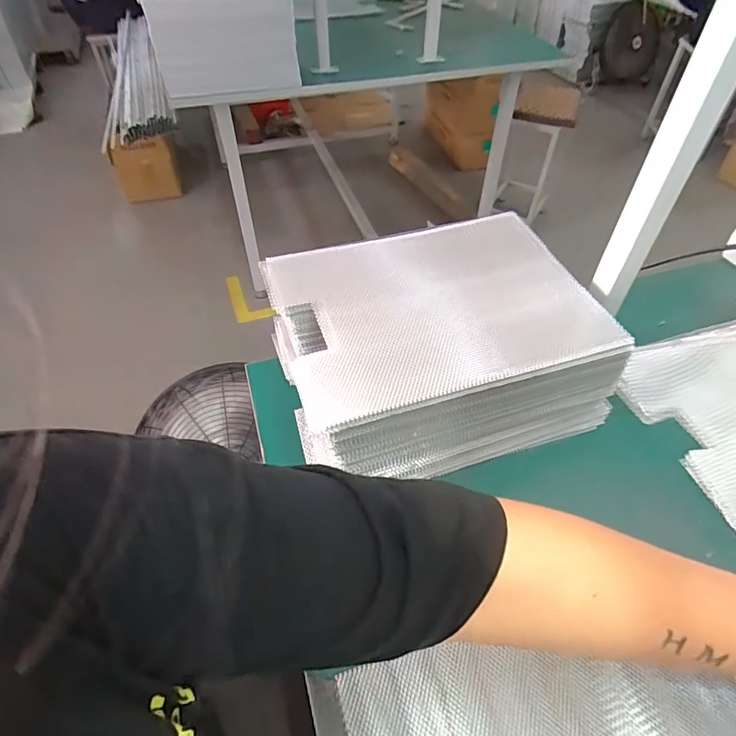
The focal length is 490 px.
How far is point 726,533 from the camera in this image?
1.631ft

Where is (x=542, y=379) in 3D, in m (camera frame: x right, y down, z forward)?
(0.175, 0.011, 0.484)

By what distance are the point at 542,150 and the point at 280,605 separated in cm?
192.5

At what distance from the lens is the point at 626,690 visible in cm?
41.5

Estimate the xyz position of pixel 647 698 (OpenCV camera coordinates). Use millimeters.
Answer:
(237, 279, 411)

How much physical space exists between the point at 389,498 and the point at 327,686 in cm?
25.7

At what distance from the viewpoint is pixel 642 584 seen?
275mm

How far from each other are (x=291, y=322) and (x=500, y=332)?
23.6 centimetres

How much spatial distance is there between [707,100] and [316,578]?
18.97 inches

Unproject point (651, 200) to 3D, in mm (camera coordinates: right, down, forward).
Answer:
(282, -167, 478)

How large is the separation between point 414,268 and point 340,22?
1.40 metres

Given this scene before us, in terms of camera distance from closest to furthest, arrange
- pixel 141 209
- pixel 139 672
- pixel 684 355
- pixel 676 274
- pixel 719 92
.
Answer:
pixel 139 672, pixel 719 92, pixel 684 355, pixel 676 274, pixel 141 209

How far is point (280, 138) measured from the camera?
100.15 inches

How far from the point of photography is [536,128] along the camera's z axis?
1.69m

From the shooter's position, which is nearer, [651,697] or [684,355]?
[651,697]

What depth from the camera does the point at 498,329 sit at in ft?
1.80

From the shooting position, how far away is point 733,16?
1.215 ft

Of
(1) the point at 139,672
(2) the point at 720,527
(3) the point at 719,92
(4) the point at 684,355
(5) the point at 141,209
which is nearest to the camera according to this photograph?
(1) the point at 139,672

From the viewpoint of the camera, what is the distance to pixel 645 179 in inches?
18.70

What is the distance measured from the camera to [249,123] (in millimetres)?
2299

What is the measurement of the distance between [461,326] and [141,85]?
202.8cm

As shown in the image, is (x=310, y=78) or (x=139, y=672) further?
(x=310, y=78)

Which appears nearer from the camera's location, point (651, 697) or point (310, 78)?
point (651, 697)
